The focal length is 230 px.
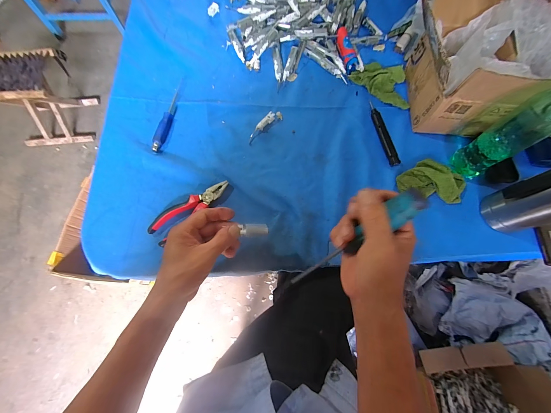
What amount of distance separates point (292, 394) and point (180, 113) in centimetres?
56.8

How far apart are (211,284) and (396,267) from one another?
36.56 inches

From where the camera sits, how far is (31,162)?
45.33 inches

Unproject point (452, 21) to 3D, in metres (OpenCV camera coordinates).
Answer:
(0.357, -0.374, 0.474)

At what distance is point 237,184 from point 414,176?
1.144 feet

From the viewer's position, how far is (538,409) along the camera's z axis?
2.214 ft

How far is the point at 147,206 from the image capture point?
44.0 centimetres

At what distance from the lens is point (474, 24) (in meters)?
0.46

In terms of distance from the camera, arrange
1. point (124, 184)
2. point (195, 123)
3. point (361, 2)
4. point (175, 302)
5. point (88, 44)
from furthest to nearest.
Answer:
1. point (88, 44)
2. point (361, 2)
3. point (195, 123)
4. point (124, 184)
5. point (175, 302)

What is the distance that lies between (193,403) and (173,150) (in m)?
0.46

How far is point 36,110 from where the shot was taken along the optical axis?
1.12 m

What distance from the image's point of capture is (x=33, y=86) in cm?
93.1

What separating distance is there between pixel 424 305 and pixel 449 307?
3.07 inches

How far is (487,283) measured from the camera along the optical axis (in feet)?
2.62

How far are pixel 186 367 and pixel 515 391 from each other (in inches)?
44.30

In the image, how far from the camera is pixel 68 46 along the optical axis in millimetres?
1388

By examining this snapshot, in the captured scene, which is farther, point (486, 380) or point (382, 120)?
point (486, 380)

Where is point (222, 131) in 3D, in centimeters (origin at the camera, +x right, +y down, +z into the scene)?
(-11.3, -16.0, 50.1)

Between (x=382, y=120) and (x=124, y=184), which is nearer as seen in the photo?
(x=124, y=184)

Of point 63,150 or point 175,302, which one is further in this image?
point 63,150

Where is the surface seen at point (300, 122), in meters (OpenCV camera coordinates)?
(0.056, -0.185, 0.515)

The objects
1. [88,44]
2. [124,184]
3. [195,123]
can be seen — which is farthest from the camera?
[88,44]

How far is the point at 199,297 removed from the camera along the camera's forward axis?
1019mm
